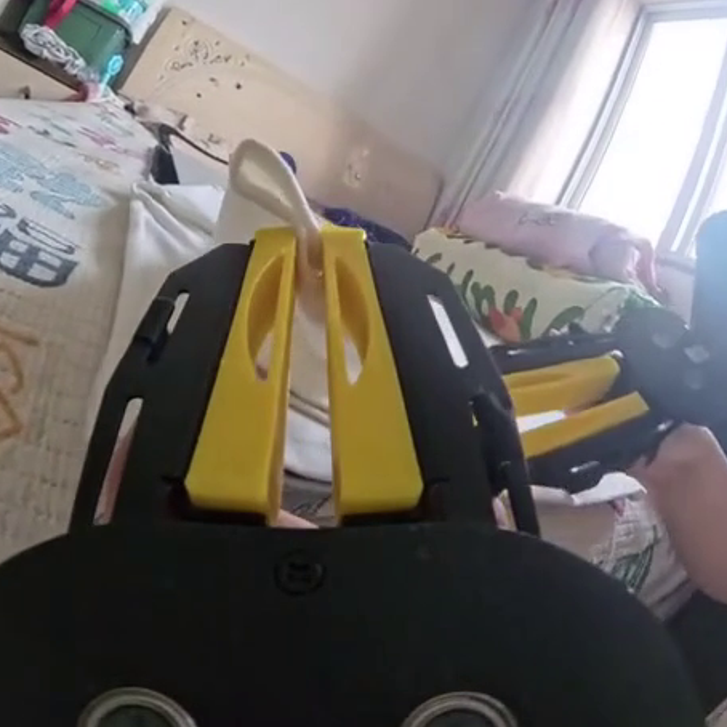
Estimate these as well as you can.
the spot at (x=71, y=461)/the spot at (x=236, y=5) closer to camera = spot at (x=71, y=461)
the spot at (x=558, y=160) depth estimate (m) = 2.27
the spot at (x=567, y=39) distance to camera (m) = 2.07
true distance the spot at (x=567, y=39) to the spot at (x=471, y=23) (m) = 0.82
the spot at (x=332, y=42) observed depth (m) = 2.26
estimated depth of the spot at (x=335, y=45) (m) = 2.28
